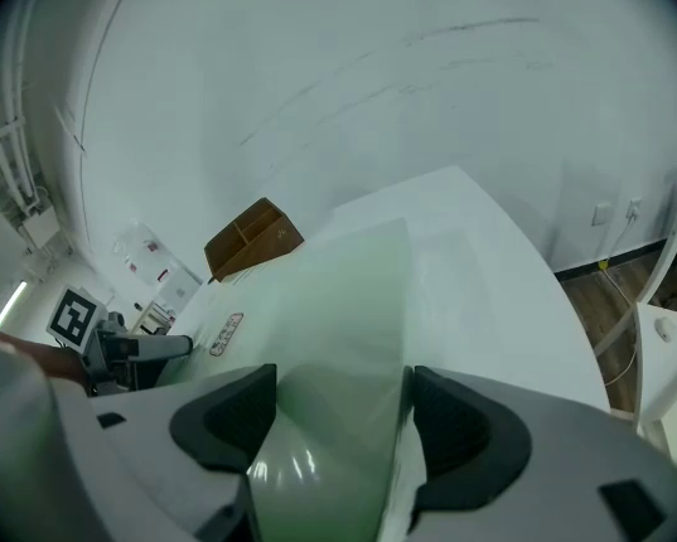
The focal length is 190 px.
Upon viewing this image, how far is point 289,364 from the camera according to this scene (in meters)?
0.104

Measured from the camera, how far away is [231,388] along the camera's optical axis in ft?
0.198

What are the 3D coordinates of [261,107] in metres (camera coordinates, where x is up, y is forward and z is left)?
(0.509, 0.465, 0.241)

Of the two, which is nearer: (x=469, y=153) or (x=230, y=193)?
(x=469, y=153)

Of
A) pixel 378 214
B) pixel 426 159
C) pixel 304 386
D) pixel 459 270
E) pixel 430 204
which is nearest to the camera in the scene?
pixel 304 386

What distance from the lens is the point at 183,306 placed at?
116.7 centimetres

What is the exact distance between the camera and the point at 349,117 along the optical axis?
1.493 feet

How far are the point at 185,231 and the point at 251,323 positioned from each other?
3.884 feet

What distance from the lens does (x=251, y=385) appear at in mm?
68

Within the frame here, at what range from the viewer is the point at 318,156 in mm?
556

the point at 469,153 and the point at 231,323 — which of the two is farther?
the point at 469,153

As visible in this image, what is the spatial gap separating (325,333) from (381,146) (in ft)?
1.881

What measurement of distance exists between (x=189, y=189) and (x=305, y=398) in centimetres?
104.0

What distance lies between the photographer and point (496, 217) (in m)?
0.205

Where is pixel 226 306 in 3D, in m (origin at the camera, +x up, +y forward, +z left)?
(-0.036, 0.172, 0.111)

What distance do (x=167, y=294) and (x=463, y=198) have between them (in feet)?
5.415

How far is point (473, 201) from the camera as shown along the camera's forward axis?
24.5 centimetres

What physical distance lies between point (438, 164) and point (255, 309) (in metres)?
0.612

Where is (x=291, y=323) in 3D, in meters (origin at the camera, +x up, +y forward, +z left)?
(-0.035, 0.122, 0.031)

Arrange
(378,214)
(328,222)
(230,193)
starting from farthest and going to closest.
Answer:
(230,193) > (328,222) > (378,214)

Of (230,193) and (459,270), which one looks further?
(230,193)

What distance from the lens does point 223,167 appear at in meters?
0.630
